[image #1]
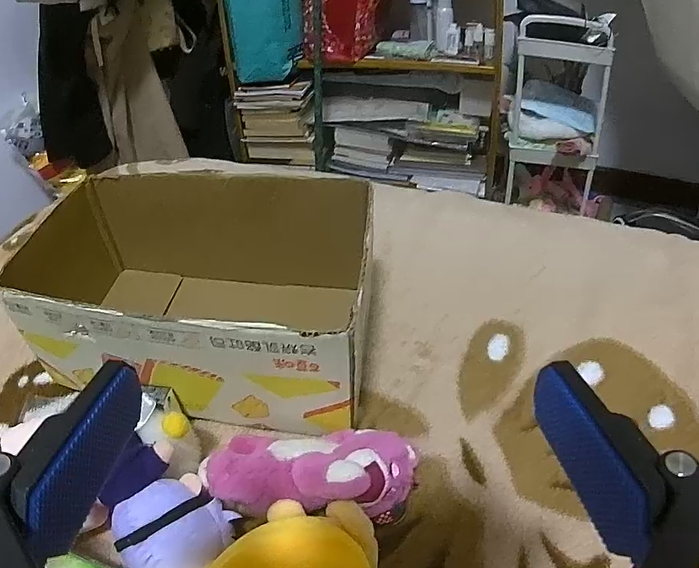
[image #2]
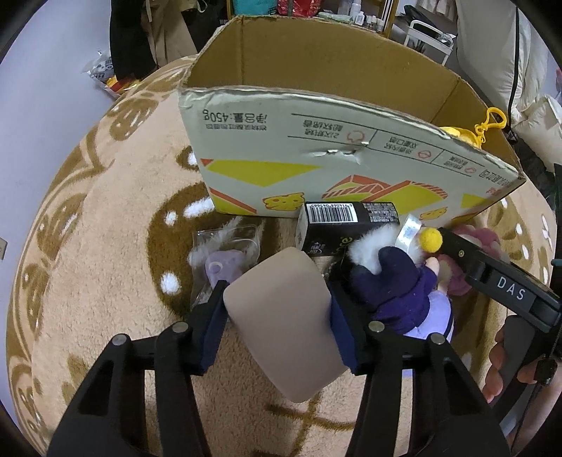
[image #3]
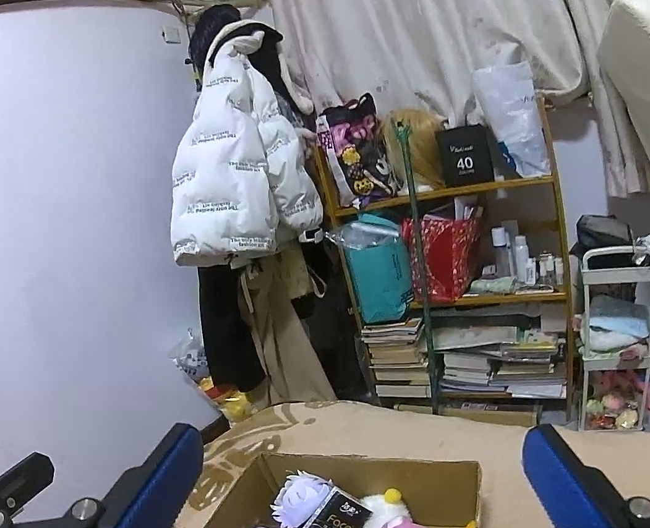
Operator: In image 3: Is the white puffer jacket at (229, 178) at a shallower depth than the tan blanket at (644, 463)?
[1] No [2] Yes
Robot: [1] No
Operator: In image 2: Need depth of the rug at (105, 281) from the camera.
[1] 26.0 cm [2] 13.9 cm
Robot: [2] 13.9 cm
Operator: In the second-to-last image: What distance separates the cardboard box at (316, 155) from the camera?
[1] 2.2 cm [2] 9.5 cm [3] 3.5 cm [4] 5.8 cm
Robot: [2] 9.5 cm
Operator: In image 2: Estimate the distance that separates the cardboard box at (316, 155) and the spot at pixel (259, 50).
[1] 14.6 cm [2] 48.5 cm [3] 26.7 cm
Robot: [1] 14.6 cm
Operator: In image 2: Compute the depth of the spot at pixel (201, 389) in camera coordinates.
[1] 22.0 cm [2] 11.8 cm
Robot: [2] 11.8 cm
